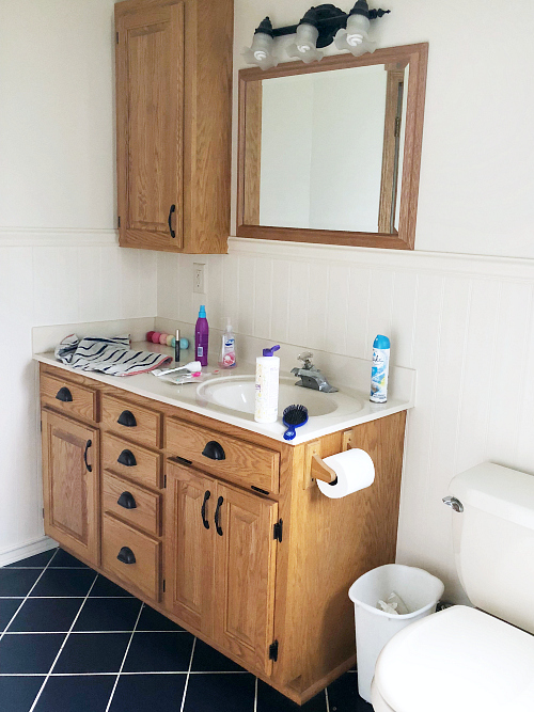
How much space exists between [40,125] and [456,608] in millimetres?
2103

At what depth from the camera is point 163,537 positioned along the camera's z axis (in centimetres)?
223

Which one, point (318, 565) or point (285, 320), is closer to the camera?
point (318, 565)

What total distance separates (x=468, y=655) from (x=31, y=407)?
185 cm

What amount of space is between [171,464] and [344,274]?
2.65 feet

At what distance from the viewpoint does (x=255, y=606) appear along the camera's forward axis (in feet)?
6.26

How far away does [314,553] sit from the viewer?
189cm

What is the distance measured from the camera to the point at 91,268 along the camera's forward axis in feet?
9.04

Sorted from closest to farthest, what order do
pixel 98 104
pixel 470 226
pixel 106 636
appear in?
1. pixel 470 226
2. pixel 106 636
3. pixel 98 104

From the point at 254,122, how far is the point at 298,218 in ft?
1.29

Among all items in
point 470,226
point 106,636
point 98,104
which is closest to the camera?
point 470,226

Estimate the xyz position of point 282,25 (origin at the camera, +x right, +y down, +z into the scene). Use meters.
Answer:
(0.05, -1.07, 2.25)

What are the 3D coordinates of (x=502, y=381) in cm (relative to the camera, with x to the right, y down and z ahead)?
(64, 7, 188)

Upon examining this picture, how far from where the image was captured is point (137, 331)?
2934 mm

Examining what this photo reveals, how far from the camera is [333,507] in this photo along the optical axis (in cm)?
192

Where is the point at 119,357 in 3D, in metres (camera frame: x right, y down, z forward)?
(-0.53, 0.00, 2.49)

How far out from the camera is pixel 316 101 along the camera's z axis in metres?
2.19

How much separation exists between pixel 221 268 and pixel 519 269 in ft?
3.85

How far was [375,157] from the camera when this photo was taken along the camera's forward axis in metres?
2.07

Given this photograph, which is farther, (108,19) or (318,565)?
(108,19)

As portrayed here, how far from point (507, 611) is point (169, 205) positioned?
1.69m

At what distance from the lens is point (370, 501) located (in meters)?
2.05
